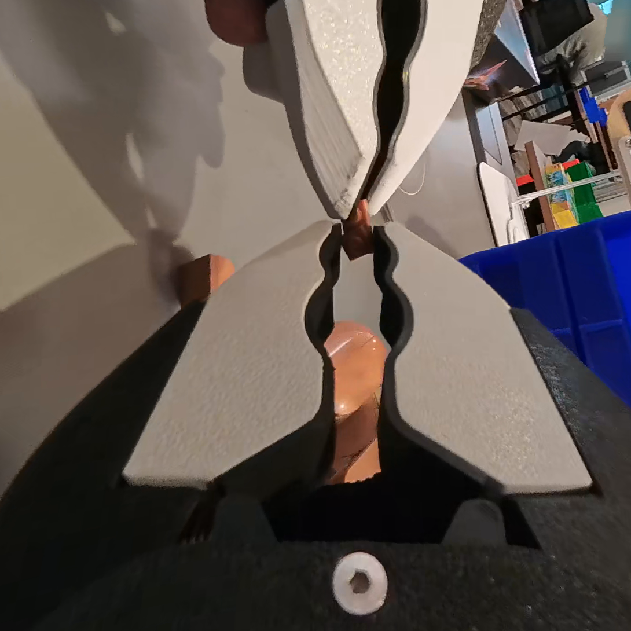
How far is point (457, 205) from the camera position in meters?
0.441

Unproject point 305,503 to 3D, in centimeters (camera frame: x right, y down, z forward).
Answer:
(-0.2, 6.2, 16.9)

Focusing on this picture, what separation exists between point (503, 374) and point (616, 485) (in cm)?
2.2

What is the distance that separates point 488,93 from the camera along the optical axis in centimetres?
58.4

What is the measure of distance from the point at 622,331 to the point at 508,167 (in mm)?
497

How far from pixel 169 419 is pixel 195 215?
13.3cm

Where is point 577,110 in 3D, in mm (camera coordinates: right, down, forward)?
(2248, -1771, 3591)

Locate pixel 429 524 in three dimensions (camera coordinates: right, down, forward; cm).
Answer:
(3.9, 6.7, 16.0)

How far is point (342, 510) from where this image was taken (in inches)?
6.56

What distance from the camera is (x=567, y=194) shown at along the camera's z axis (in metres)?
1.647

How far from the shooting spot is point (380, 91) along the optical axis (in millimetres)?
127

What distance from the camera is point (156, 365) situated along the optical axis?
0.085m

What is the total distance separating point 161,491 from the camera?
0.068m

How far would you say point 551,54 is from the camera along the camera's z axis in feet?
11.354

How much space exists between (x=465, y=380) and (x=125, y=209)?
0.138 meters

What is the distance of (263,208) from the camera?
22.5 centimetres
